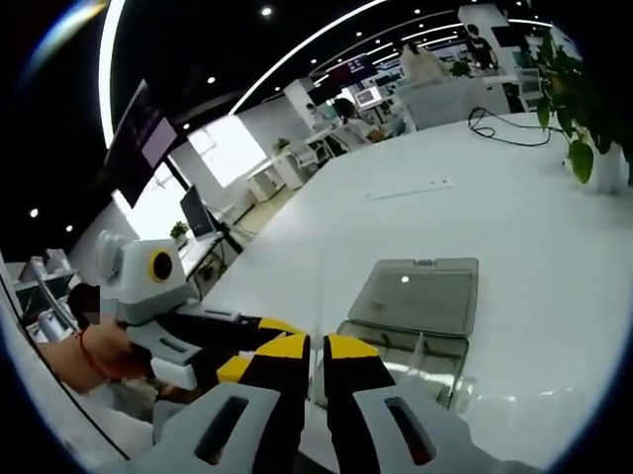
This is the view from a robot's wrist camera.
Estimate, in the real 3D scene, the distance from the spot at [207, 161] to the spot at [307, 325]. In meters, please. A rough figure will do. Answer in a sentence. Answer: The distance separating the spot at [207, 161] and the spot at [307, 325] is roughly 5.4 m.
Estimate, in the real 3D scene, the distance from the spot at [210, 100] to the spot at [225, 176]. In meters, please. A rough figure will do. Answer in a sentence. Answer: The distance separating the spot at [210, 100] and the spot at [225, 176] is roughly 2.0 m.
Estimate, in the real 3D scene, the distance from the spot at [450, 366] to the spot at [151, 212]. In meters, please. A rough figure will do. Answer in a sentence. Answer: The distance separating the spot at [450, 366] and the spot at [151, 212] is roughly 5.1 m.
Which one is closer up, the spot at [210, 100] or the spot at [207, 161]? Answer in a sentence. Answer: Weighing the spot at [210, 100] against the spot at [207, 161] for camera distance, the nearer is the spot at [210, 100].
Is it the spot at [450, 366] or the spot at [151, 192] that's closer to the camera? Answer in a sentence. Answer: Out of the spot at [450, 366] and the spot at [151, 192], closest to the camera is the spot at [450, 366].
If I'm looking through this camera, how far away is the spot at [307, 325] (meters)? A rough figure will do. Answer in a sentence. Answer: In camera coordinates, the spot at [307, 325] has a depth of 0.3 m.
The spot at [151, 212] — depth (meters)? A rough figure will do. Answer in a sentence. Answer: The camera sees the spot at [151, 212] at a depth of 3.5 m.
In this image, is the spot at [225, 176] over 2 m away from the camera? (Y/N) Answer: Y.
